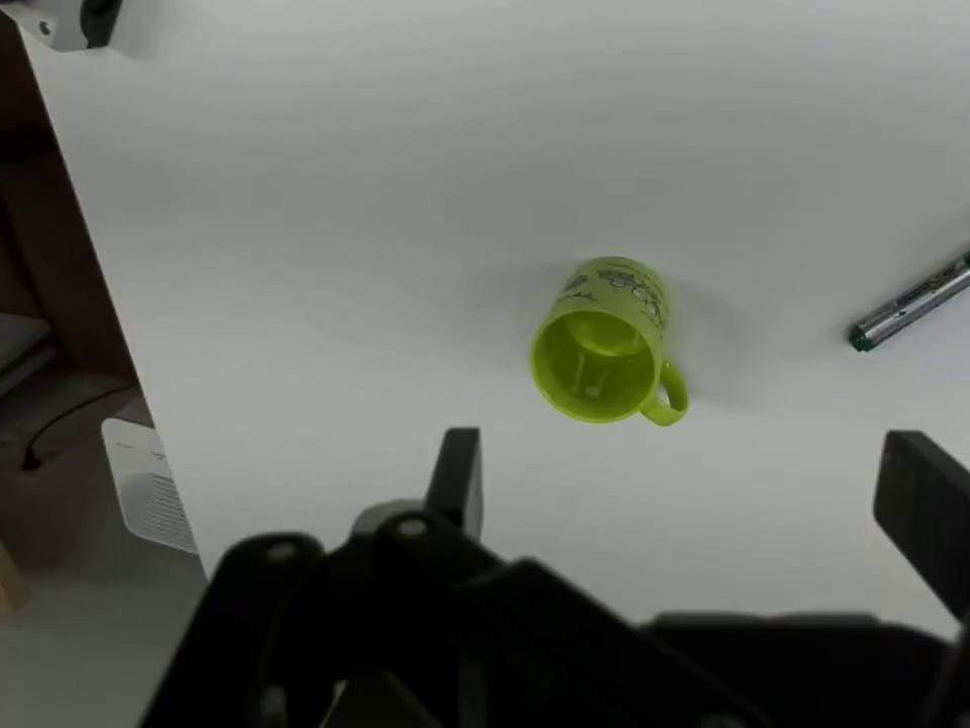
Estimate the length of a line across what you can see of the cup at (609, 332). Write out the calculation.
True size ≈ 11.9 cm
Edges: (609, 258), (609, 422)
Size in the image = 422 - 258 = 164 px
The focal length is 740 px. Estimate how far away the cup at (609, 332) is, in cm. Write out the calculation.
Depth = focal length × true size / size in the image = 740 × 11.9 / 164 = 53.7 cm
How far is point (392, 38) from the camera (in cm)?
50.6
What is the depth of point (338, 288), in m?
0.616
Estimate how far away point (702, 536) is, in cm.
66.4
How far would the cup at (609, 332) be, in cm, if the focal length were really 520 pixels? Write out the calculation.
Depth = focal length × true size / size in the image = 520 × 11.9 / 164 = 37.7 cm
